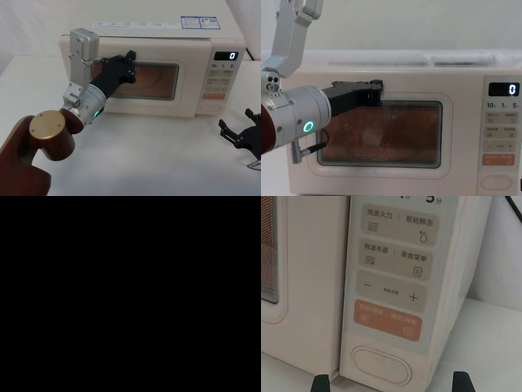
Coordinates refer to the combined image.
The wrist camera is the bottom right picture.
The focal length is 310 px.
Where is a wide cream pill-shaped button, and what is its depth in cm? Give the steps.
Pixel: (378, 365)
Opposite edges: (351, 354), (411, 377)
Apparent size = √((411 - 351)² + (377 - 354)²) = 64 px
Actual size ≈ 5.7 cm
Depth = focal length · actual size / apparent size = 310 · 5.7 / 64 = 27.6 cm
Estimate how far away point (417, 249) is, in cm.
22.1
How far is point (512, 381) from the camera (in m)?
0.335
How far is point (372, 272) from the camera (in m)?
0.242
